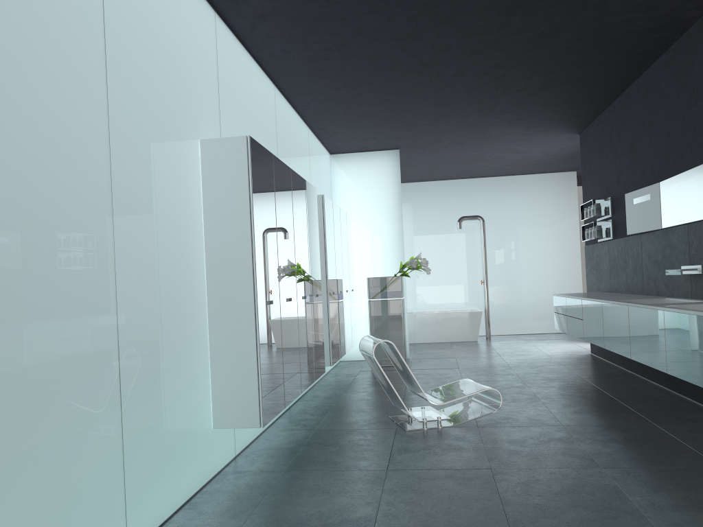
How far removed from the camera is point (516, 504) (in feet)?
12.4

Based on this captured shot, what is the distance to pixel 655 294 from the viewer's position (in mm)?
7295

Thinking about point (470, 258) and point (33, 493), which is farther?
point (470, 258)

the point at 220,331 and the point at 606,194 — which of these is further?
the point at 606,194

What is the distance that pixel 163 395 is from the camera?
3.82 metres

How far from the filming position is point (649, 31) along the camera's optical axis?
6.10 meters

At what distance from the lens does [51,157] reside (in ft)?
9.19

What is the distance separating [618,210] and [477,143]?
3.03 meters

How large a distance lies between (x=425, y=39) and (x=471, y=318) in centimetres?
827

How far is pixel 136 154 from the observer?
11.9 ft

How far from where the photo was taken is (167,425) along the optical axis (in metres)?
3.86

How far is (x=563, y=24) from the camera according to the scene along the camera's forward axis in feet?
19.1

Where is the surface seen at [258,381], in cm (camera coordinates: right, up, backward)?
(-70, -79, -460)

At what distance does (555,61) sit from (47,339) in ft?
20.0

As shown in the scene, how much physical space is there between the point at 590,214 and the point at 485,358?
9.74ft

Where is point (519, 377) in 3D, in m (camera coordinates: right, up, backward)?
(2.31, -1.39, -8.39)

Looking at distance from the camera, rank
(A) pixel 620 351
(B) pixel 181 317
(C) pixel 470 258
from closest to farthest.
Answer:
(B) pixel 181 317, (A) pixel 620 351, (C) pixel 470 258

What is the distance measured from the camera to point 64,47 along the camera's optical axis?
2.95 metres

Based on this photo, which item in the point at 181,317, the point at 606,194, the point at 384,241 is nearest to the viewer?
the point at 181,317

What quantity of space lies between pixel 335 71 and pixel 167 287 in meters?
3.84

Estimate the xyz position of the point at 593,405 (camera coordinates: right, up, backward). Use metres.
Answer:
(2.56, -1.36, -6.45)

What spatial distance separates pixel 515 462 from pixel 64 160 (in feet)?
12.1

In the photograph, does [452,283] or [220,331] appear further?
[452,283]
